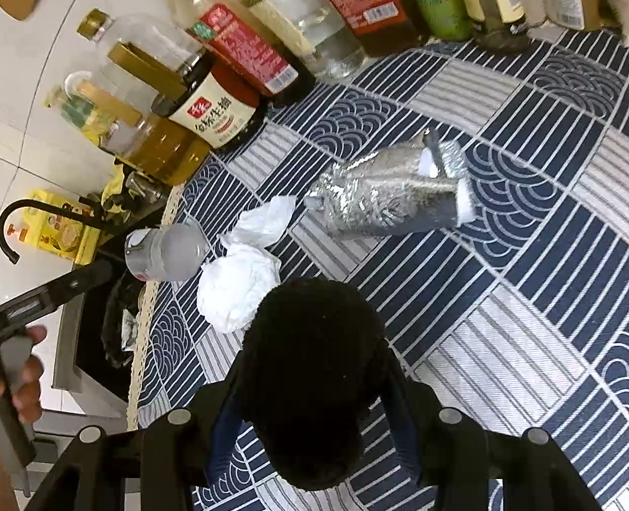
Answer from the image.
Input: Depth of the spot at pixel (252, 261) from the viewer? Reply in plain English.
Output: It's about 21.5 cm away.
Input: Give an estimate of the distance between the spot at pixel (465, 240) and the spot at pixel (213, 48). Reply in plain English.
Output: Estimated: 28.6 cm.
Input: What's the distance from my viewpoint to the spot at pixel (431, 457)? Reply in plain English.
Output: The camera is 5.9 cm from the spot at pixel (431, 457).
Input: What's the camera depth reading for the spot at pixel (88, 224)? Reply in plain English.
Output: Looks like 58.6 cm.
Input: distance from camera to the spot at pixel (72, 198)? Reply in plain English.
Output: The depth is 65.0 cm.
